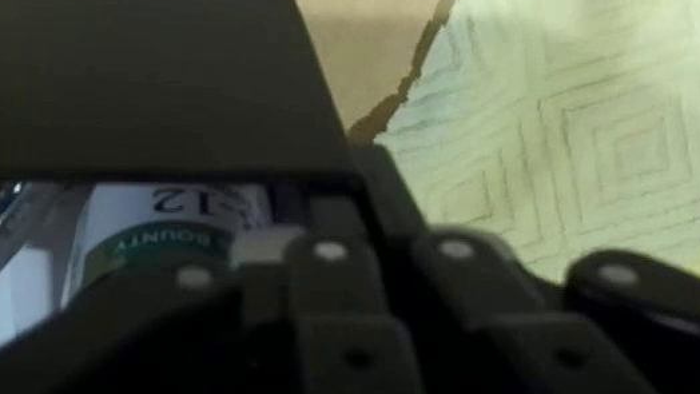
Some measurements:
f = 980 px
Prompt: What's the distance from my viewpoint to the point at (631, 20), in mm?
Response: 439

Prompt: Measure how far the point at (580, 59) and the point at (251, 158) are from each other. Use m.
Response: 0.321

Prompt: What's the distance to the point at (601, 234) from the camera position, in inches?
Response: 19.1

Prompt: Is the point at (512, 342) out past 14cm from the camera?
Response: No

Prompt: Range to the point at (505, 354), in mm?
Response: 106

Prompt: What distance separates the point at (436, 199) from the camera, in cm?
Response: 47.0

